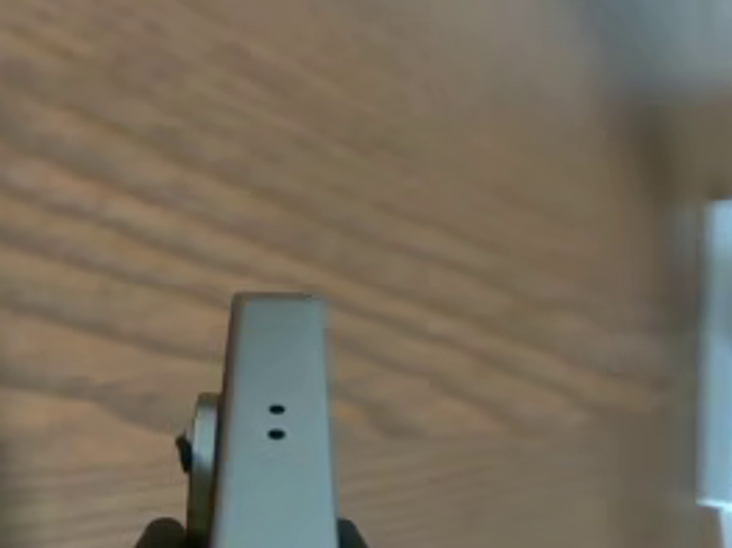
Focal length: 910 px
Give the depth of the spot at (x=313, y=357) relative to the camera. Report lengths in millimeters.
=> 81 mm.
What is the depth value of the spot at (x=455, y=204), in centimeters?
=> 34.3 cm.
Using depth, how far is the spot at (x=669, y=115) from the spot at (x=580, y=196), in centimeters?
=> 15.7 cm.
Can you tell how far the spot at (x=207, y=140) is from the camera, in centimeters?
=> 23.0 cm.
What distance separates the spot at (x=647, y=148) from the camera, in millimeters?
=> 534 mm.
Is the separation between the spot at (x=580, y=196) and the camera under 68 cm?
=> Yes.
